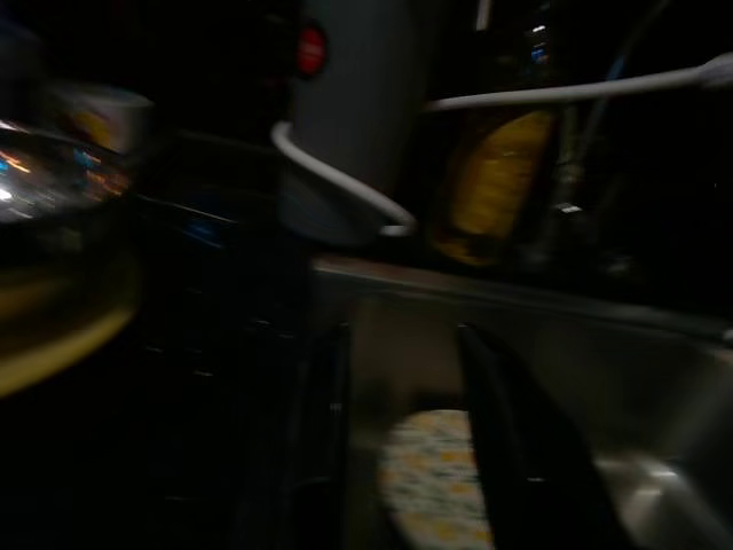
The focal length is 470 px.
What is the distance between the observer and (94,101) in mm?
377

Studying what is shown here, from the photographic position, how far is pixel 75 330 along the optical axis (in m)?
0.201

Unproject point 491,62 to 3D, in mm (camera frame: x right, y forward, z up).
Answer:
(114, 420, 186)

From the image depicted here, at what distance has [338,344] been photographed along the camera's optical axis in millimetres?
93

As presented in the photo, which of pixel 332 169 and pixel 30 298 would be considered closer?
pixel 30 298

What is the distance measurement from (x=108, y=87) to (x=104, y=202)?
28.0cm

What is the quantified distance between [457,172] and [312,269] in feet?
0.596

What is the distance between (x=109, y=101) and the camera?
38.2cm

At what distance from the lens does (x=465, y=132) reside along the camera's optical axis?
0.446 m

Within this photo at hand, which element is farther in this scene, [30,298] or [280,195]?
[280,195]

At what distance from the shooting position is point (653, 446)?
19.75 inches

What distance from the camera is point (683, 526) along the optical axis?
46.4cm

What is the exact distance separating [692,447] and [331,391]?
0.559 meters

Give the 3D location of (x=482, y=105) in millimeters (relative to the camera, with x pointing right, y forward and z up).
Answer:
(106, 423, 147)

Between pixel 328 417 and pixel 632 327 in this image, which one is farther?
pixel 632 327

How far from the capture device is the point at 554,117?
0.420 metres

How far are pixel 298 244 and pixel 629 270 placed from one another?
0.371 meters
